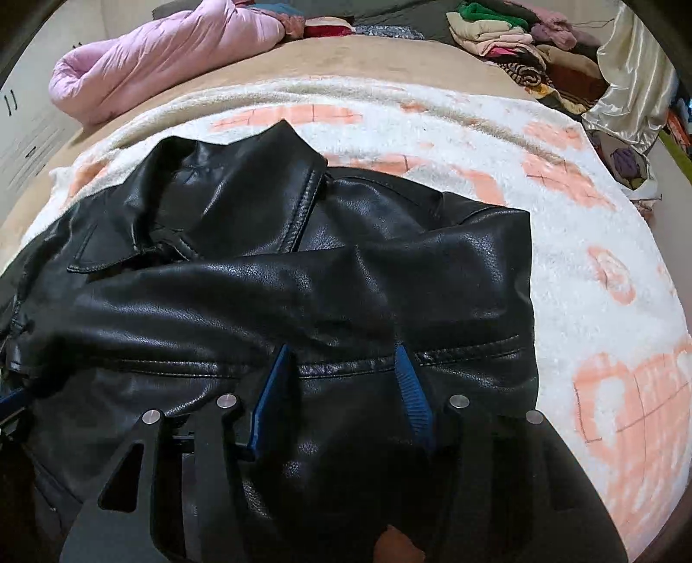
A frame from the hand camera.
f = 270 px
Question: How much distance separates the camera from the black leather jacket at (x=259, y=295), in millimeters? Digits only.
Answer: 105

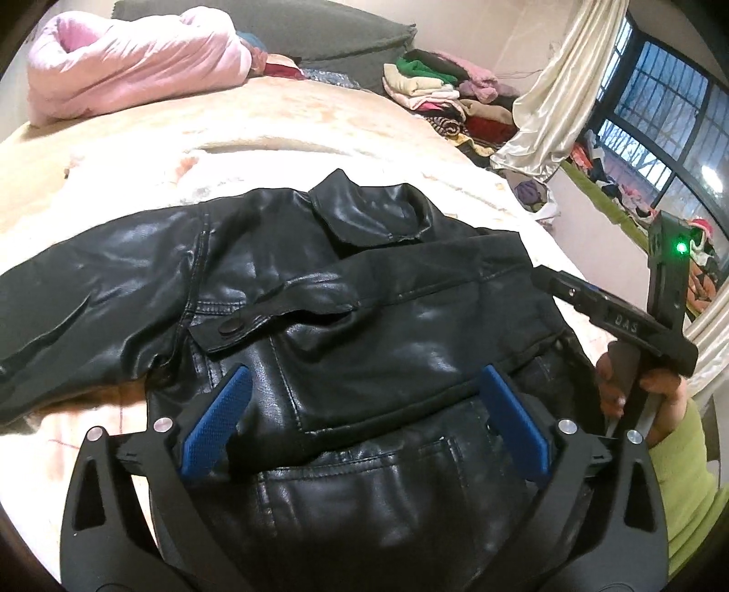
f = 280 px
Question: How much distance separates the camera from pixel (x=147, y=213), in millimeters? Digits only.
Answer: 199

